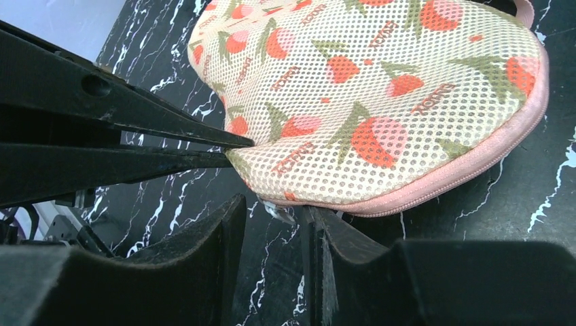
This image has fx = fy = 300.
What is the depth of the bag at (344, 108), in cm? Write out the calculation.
True span: about 16.0 cm
Endpoints: (225, 108), (545, 108)
Span in pixels = 545 - 225 = 320 px
Depth = focal length * true span / span in pixels = 300 * 16.0 / 320 = 15.0 cm
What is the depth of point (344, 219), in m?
0.222
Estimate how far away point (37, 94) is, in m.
0.096
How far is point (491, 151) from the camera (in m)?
0.112
